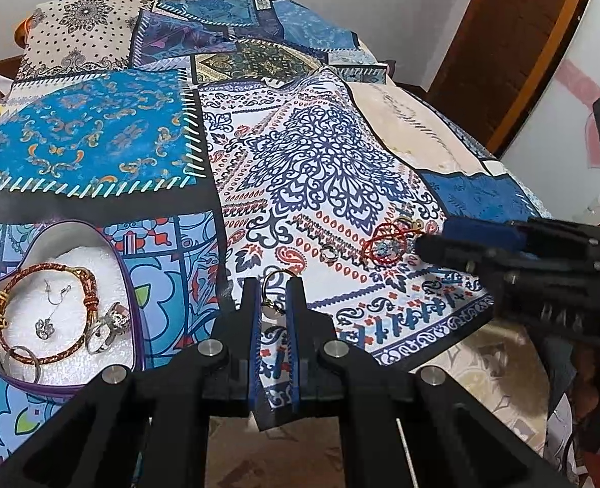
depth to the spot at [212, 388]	7.0 centimetres.
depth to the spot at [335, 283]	16.2 centimetres.
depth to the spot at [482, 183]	28.9 centimetres.
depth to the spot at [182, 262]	18.5 centimetres.
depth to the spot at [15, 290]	11.2 centimetres.
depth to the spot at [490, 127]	153.5 centimetres.
